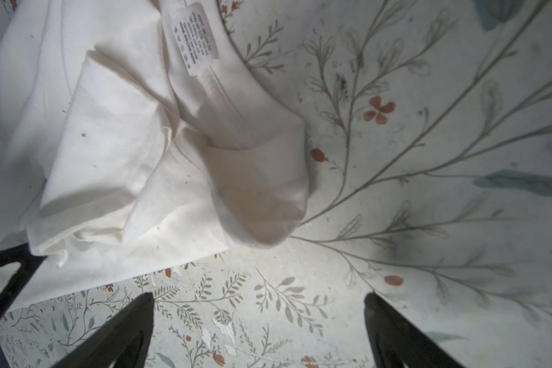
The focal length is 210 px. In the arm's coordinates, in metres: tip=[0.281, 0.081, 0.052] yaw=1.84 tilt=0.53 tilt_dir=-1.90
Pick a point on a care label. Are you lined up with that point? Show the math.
Care label: at (193, 36)
Where the gripper would land: (287, 259)
Gap right in the picture ≈ -0.056 m
Gap up in the picture ≈ 0.124 m
Picture right, in the arm's axes = (cos(yaw), sin(yaw)) = (cos(1.84), sin(1.84)) = (-0.266, 0.964)
Picture up, in the arm's axes = (-sin(yaw), cos(yaw)) = (-0.964, -0.266)
Move = gap right * picture right + gap up * picture up = -0.056 * (-0.266, 0.964) + 0.124 * (-0.964, -0.266) = (-0.105, -0.087) m
New position = tip + move = (0.281, 0.081) + (-0.105, -0.087) = (0.176, -0.006) m
Length of the move = sqrt((-0.105)^2 + (-0.087)^2) = 0.136 m
Lined up (within 0.02 m)? 0.136 >= 0.02, so no
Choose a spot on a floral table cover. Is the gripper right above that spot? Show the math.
Floral table cover: at (429, 90)
Where the gripper would land: (287, 259)
Gap right in the picture ≈ 0.061 m
Gap up in the picture ≈ 0.087 m
Picture right, in the arm's axes = (cos(yaw), sin(yaw)) = (cos(1.84), sin(1.84)) = (-0.266, 0.964)
Picture up, in the arm's axes = (-sin(yaw), cos(yaw)) = (-0.964, -0.266)
Move = gap right * picture right + gap up * picture up = 0.061 * (-0.266, 0.964) + 0.087 * (-0.964, -0.266) = (-0.100, 0.036) m
New position = tip + move = (0.281, 0.081) + (-0.100, 0.036) = (0.181, 0.117) m
Length of the move = sqrt((-0.100)^2 + 0.036^2) = 0.106 m
Lined up (within 0.02 m)? 0.106 >= 0.02, so no
